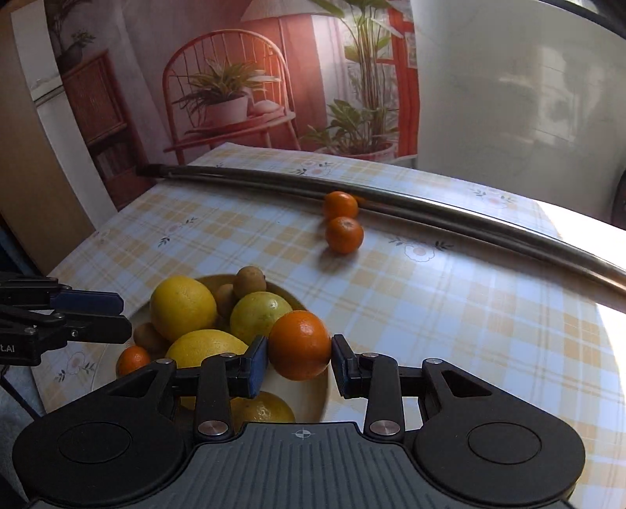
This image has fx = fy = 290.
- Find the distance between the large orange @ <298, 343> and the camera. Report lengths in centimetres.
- About 13.2 cm.
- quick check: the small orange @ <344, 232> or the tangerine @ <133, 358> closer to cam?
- Should be the tangerine.
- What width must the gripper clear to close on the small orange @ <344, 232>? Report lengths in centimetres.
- Maybe 3.8 cm.
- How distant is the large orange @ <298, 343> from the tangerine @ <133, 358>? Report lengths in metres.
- About 0.151 m.
